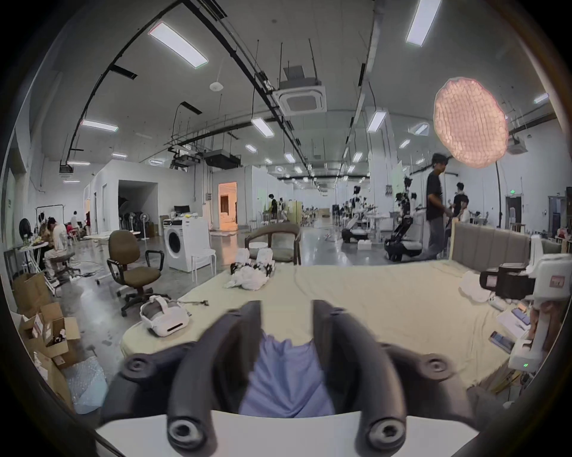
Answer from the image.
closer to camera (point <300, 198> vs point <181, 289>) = point <181, 289>
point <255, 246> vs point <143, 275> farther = point <255, 246>
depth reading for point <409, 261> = 8.0ft
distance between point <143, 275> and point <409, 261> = 12.4ft
